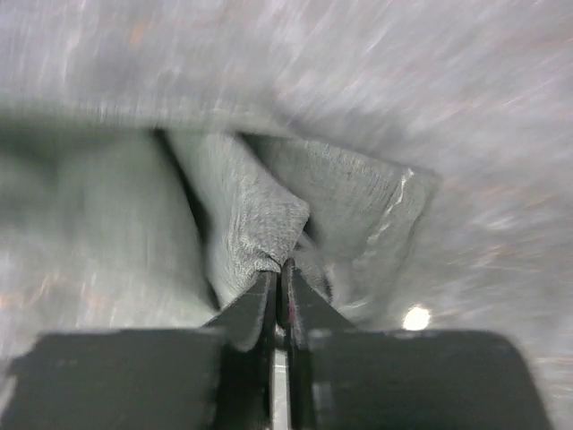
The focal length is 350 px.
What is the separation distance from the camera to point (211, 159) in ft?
0.932

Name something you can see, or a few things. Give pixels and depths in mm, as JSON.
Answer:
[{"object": "cloth", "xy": [260, 215], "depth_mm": 208}]

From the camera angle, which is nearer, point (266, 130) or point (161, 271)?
point (266, 130)

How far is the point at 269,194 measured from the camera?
0.737 feet

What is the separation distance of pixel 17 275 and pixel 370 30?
432mm

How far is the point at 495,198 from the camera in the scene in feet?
0.866

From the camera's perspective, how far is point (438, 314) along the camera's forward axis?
269mm

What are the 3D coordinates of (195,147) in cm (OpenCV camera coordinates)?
(-7.6, -5.8, 29.8)

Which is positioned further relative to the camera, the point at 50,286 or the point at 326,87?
the point at 50,286

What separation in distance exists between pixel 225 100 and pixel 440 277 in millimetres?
241

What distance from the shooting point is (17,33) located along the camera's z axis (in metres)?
0.395

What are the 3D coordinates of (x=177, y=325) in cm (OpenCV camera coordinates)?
(-9.8, 10.1, 32.0)

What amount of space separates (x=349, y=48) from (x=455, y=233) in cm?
17.7

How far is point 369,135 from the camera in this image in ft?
0.952

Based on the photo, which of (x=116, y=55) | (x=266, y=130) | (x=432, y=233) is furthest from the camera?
(x=116, y=55)

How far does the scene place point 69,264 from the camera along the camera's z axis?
358 mm

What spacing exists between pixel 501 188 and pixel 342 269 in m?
0.136

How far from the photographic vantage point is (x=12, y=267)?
376 millimetres
